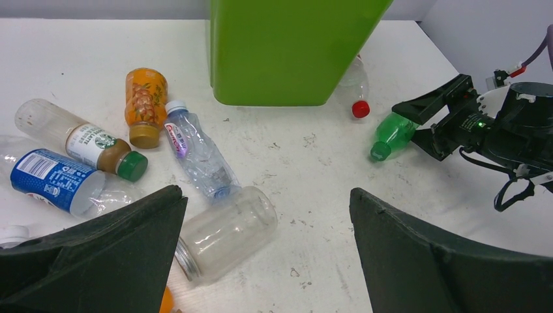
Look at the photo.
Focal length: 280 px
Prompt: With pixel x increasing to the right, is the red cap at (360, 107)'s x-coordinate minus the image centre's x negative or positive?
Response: positive

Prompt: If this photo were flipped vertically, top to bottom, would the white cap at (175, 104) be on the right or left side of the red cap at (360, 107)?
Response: left

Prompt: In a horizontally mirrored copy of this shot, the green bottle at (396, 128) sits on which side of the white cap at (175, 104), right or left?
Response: left

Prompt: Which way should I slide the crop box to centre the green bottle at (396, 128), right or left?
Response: right

